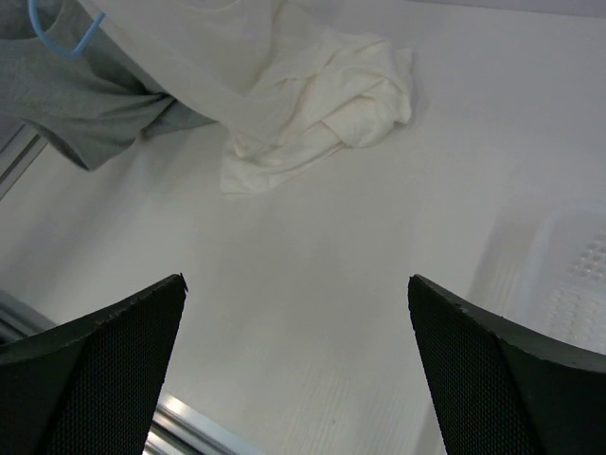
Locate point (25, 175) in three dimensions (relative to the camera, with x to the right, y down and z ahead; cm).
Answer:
(-48.8, -9.6, 64.3)

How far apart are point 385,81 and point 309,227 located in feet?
0.723

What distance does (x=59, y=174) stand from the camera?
24.65 inches

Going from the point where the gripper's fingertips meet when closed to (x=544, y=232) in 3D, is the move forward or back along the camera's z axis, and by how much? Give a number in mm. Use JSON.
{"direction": "forward", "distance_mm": 167}

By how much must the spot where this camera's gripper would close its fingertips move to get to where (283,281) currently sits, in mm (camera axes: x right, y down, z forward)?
(-20, 42, 311)

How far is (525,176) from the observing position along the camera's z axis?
0.451 metres

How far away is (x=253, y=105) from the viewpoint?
0.432m

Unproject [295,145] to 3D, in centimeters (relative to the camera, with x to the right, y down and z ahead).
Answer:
(-1.0, -11.8, 51.5)

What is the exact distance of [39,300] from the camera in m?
0.526

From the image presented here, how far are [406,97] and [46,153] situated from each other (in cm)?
62.0

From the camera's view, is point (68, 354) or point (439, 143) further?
point (439, 143)

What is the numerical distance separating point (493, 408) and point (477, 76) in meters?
0.557

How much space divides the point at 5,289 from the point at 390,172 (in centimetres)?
58.7

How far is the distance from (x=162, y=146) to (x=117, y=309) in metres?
0.551

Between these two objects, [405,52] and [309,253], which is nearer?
[309,253]

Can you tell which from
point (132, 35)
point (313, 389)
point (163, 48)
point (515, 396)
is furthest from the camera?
point (313, 389)

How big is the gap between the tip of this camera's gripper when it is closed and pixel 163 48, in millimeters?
273

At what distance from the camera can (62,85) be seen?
17.68 inches

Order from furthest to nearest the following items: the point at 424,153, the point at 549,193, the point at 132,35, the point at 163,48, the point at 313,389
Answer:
the point at 424,153, the point at 549,193, the point at 313,389, the point at 163,48, the point at 132,35

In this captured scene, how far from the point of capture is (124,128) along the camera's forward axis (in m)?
0.534

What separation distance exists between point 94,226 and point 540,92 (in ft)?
2.191

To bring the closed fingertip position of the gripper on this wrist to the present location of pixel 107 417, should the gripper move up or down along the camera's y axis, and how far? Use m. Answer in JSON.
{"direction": "down", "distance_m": 0.027}

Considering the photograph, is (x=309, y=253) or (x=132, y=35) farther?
(x=309, y=253)

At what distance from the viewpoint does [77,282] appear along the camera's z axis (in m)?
0.524

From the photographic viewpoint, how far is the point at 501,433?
0.081m

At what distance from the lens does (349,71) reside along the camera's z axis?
1.603ft

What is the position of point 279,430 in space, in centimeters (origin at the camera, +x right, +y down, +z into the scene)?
(-2.4, 21.2, 39.0)
